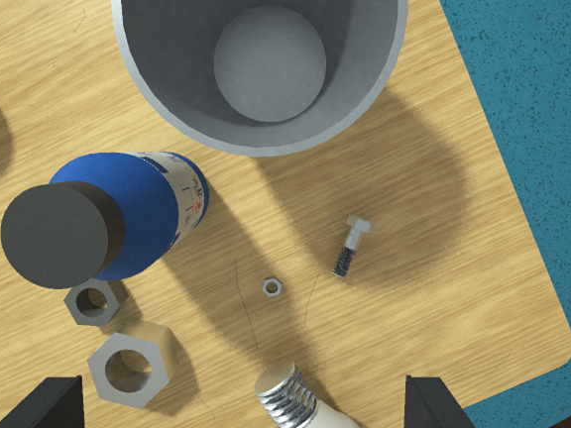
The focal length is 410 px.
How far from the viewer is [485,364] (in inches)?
9.41

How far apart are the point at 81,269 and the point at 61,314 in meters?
0.14

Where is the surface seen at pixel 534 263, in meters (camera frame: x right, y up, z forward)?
(0.139, -0.027, 0.230)

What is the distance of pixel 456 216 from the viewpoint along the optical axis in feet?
0.74

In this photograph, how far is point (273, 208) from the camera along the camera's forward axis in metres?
0.23

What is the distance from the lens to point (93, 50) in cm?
21.2

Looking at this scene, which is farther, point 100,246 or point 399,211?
point 399,211

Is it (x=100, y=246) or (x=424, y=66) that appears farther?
(x=424, y=66)

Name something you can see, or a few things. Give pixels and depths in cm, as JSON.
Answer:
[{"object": "bottle", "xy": [103, 217], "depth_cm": 11.5}, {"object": "bolt", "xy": [352, 243], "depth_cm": 21.8}, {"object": "cup", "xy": [260, 50], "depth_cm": 20.8}, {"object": "nut", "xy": [269, 291], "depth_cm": 22.9}, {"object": "bulb", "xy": [302, 409], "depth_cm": 20.8}]

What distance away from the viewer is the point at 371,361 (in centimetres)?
23.9

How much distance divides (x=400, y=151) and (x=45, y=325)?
0.22m

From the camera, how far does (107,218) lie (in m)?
0.12

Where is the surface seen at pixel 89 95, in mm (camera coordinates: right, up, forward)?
(-103, 62, 215)

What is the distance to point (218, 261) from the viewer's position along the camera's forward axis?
9.03 inches

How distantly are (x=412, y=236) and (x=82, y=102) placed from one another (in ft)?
0.63

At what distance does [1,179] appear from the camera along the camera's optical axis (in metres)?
0.22

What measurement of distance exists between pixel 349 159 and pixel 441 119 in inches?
2.08
